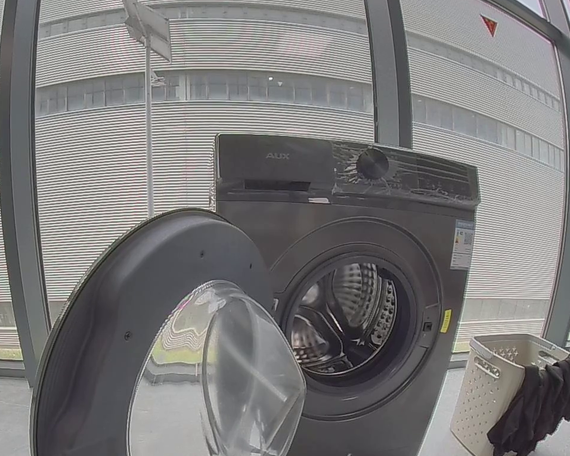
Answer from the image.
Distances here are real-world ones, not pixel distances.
A straight line from point (87, 159) to point (315, 270) would be 99.9 cm long.
In this image, the depth of point (97, 65) is roughly 106.0 cm.
Straight-line distance, point (295, 148) to point (457, 377): 143.8 cm.
The camera sees point (229, 33) at a depth of 118.5 cm.
Looking through the camera, point (315, 270) is about 60.6 cm away.
Relative to the camera, point (87, 159) sits at a depth of 106.4 cm.
The 3D distance between point (97, 65) and point (50, 129) comes to 32.0 cm.
The nearer to the camera, of point (50, 129) and point (457, 377), is point (50, 129).
